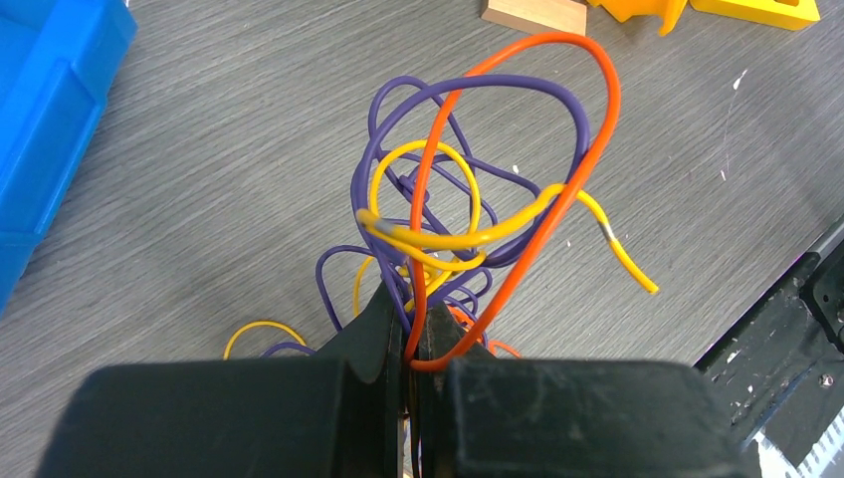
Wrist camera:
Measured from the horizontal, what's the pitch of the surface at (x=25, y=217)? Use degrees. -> 89
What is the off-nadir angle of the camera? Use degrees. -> 18
